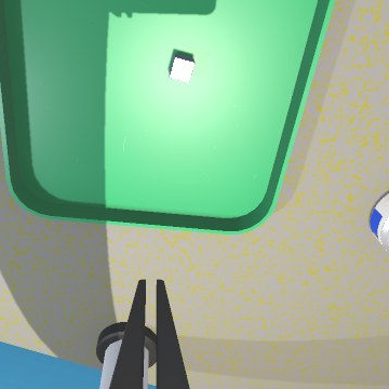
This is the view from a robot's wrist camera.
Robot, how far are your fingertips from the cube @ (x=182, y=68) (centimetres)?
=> 25.5 cm
